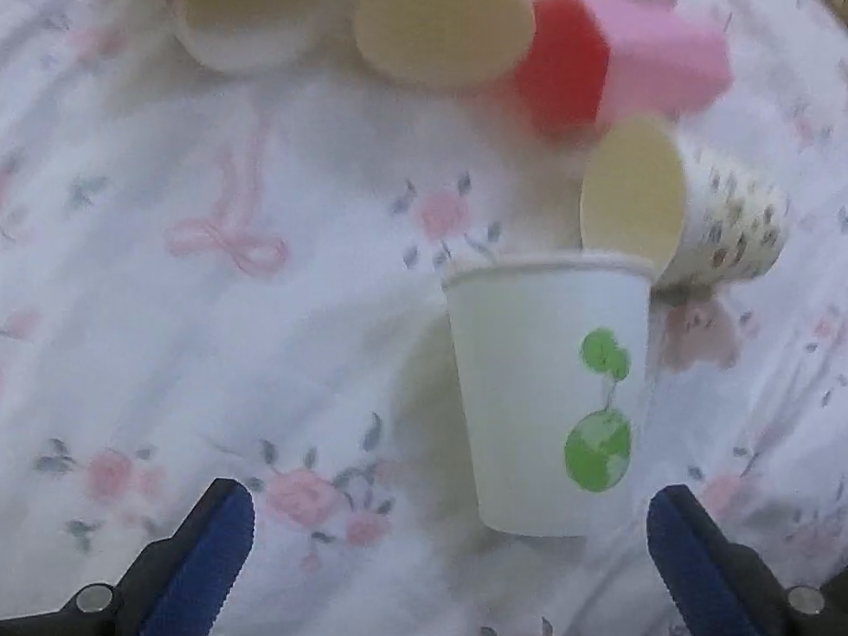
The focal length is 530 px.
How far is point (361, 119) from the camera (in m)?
0.207
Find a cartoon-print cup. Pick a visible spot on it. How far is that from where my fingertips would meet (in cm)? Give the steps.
Where the fingertips would meet: pixel (448, 483), depth ≈ 13.1 cm
Cartoon-print cup: pixel (549, 332), depth ≈ 14.8 cm
Ahead = object depth - fingertip depth = 14.8 - 13.1 = 1.7 cm
Right of the fingertips ≈ 2.8 cm
Down from the fingertips ≈ -3.8 cm
Total distance = √(ahead² + right² + down²) = √(1.7² + 2.8² + (-3.8)²) = 5.0 cm
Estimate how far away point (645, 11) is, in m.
0.186
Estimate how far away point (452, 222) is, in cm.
21.2
